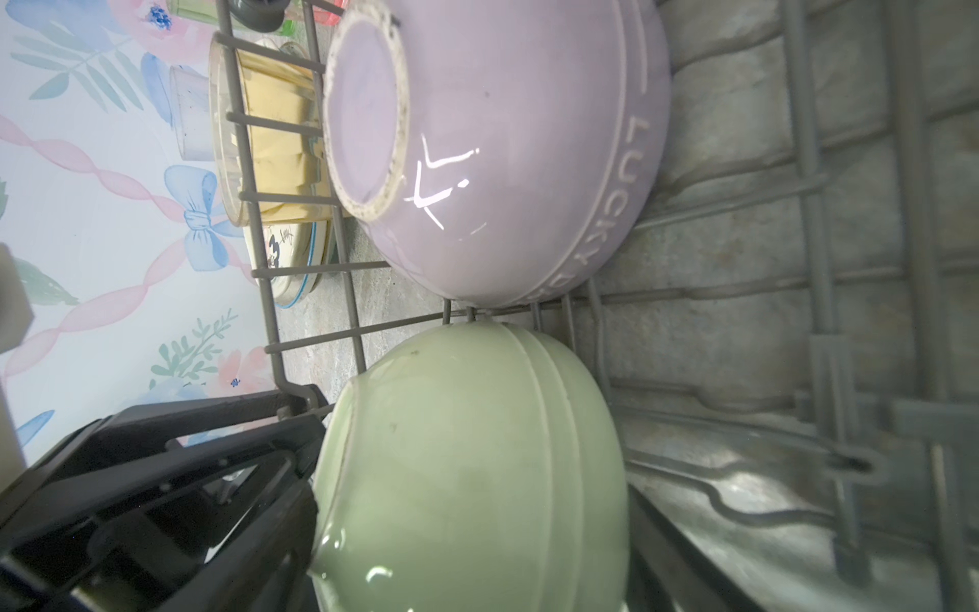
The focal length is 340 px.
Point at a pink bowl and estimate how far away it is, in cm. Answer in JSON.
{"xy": [497, 109], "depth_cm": 7.5}
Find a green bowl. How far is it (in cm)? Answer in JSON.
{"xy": [470, 477], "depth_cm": 7.5}
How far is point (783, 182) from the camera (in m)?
0.087
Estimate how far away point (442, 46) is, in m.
0.074
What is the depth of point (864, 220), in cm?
7.8
